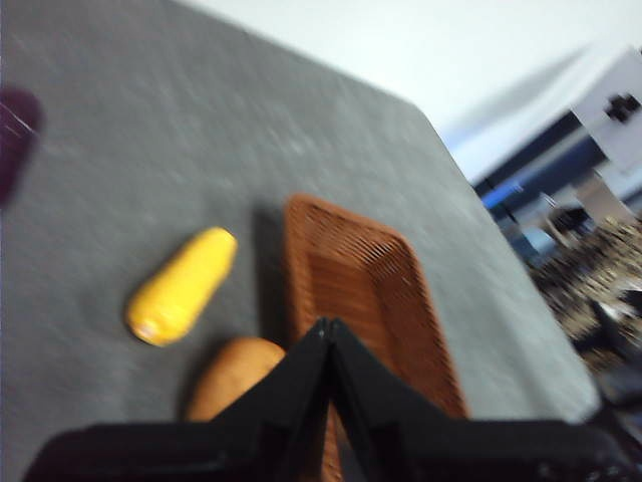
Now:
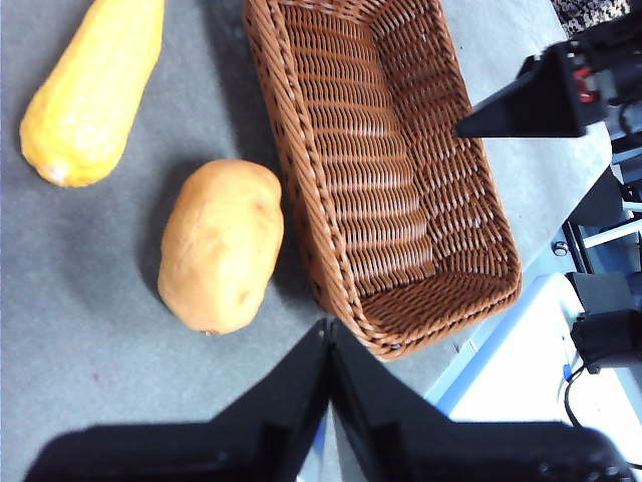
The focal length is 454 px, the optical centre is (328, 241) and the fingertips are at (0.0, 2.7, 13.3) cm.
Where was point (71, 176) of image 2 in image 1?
[153, 333]
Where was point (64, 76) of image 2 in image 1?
[164, 275]
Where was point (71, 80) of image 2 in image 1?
[168, 277]
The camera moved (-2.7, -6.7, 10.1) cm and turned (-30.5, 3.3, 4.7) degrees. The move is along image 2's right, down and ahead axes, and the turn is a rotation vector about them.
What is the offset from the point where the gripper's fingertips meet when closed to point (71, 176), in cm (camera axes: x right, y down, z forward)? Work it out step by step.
In image 1: (153, 333)
Lens distortion: small
Corrected for the turn = (153, 333) rotated by (30.5, -3.3, -4.7) degrees = (115, 100)
Shift in y = 100 - 176 = -76 px
Pixels from centre = 100 - 241 = -141 px
Depth = (focal length * move down - pixels from centre * move ahead) / shift = (454 * (-6.7) - (-141) * 10.1) / (-76) = (-3041.8 - (-1424.1)) / (-76) = -1617.7 / (-76) = 21.3 cm
Right of the camera ~ -11.9 cm
Down from the camera ~ -3.0 cm
Offset = (right, down, depth) - fingertips = (-11.9, -3.0, 21.3) - (0.0, 2.7, 13.3) = (-11.9, -5.7, 8.0) cm
If I closed now, would that point be between the fingertips? no
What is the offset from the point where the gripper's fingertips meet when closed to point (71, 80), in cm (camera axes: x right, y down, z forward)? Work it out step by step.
In image 1: (168, 277)
Lens distortion: small
Corrected for the turn = (168, 277) rotated by (30.5, -3.3, -4.7) degrees = (113, 35)
Shift in y = 35 - 80 = -45 px
Pixels from centre = 35 - 241 = -206 px
Depth = (focal length * move down - pixels from centre * move ahead) / shift = (454 * (-6.7) - (-206) * 10.1) / (-45) = (-3041.8 - (-2080.6)) / (-45) = -961.2 / (-45) = 21.4 cm
Right of the camera ~ -12.0 cm
Down from the camera ~ -7.5 cm
Offset = (right, down, depth) - fingertips = (-12.0, -7.5, 21.4) - (0.0, 2.7, 13.3) = (-12.0, -10.2, 8.1) cm
If I closed now, would that point be between the fingertips? no
